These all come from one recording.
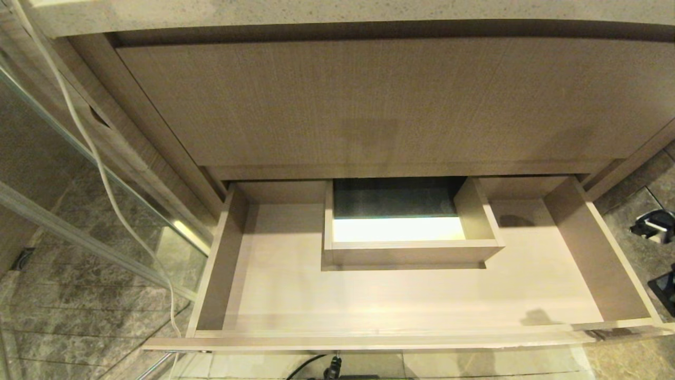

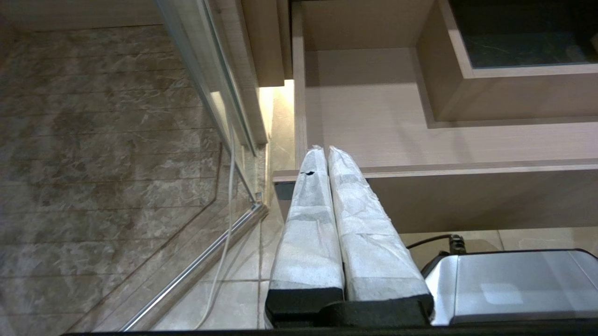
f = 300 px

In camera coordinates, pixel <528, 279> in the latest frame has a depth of 17.9 inches.
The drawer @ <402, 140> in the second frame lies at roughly 21.3 inches from the camera.
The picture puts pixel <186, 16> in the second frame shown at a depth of 12.3 inches.
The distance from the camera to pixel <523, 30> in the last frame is 26.4 inches.
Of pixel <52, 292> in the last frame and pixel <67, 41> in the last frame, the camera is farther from pixel <67, 41> in the last frame.
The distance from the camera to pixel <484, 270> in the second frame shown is 18.2 inches.
